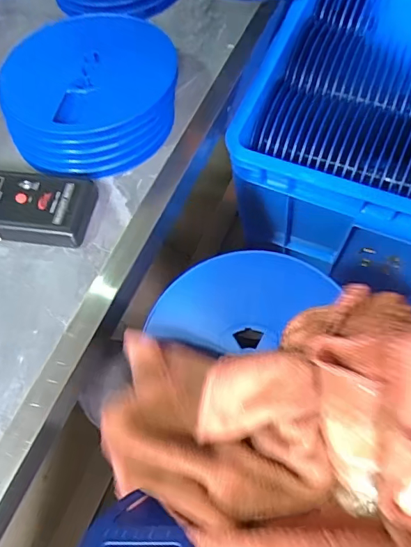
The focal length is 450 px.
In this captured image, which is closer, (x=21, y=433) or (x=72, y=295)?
(x=21, y=433)

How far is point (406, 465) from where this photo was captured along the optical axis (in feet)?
0.59

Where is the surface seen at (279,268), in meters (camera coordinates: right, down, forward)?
(0.058, -0.003, 0.345)

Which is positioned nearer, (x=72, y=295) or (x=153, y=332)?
(x=153, y=332)

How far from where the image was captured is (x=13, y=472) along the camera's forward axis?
323 millimetres

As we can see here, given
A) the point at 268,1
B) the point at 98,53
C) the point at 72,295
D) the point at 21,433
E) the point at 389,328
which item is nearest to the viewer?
the point at 389,328

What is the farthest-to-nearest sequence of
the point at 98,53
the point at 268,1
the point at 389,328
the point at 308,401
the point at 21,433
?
1. the point at 268,1
2. the point at 98,53
3. the point at 21,433
4. the point at 308,401
5. the point at 389,328

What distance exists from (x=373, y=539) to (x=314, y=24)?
2.247 ft

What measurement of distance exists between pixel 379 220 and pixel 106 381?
0.38 m

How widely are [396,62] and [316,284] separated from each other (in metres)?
0.50

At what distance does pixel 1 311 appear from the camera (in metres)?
0.39

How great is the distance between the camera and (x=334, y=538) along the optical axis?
0.17 metres

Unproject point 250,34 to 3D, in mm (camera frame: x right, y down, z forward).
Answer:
(66, -344, 674)

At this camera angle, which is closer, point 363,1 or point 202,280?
point 202,280

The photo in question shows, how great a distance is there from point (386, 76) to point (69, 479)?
0.81 m

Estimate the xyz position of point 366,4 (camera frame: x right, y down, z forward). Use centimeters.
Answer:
(24.0, -39.7, 69.3)

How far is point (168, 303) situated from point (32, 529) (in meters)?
0.58

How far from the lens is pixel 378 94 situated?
668mm

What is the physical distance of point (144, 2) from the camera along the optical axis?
0.61 meters

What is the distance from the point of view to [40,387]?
1.154 feet

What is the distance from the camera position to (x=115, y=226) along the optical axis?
433mm

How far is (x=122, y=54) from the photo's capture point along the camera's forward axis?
1.560 ft

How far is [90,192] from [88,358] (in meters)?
0.16
